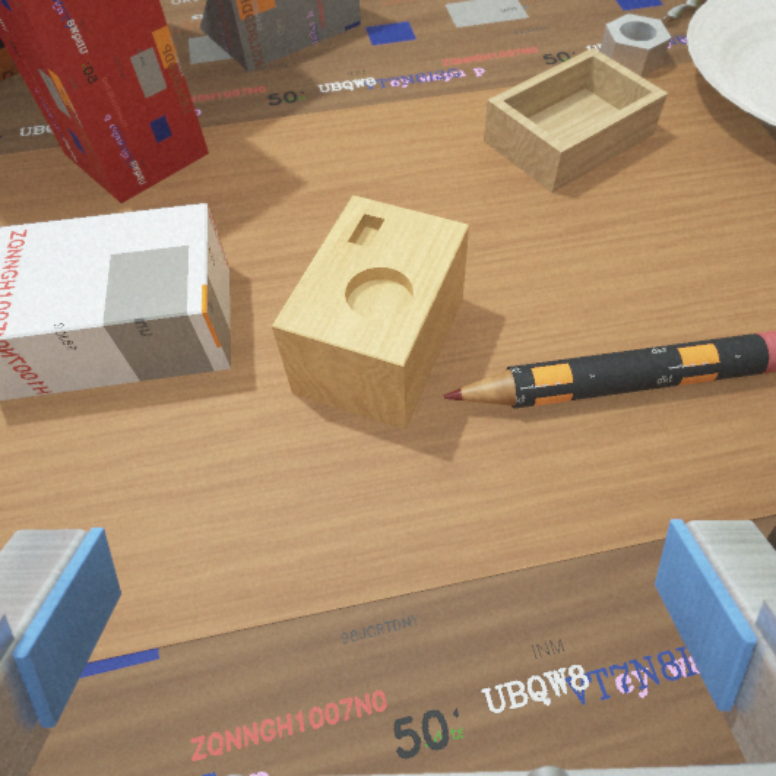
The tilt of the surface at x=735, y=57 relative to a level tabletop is 26°.
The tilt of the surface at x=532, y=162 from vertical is 0°.
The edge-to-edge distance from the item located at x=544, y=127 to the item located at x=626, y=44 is 0.9 inches.
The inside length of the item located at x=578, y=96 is 2.5 inches.
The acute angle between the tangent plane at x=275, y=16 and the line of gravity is 0°.
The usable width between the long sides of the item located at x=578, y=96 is 1.6 inches.
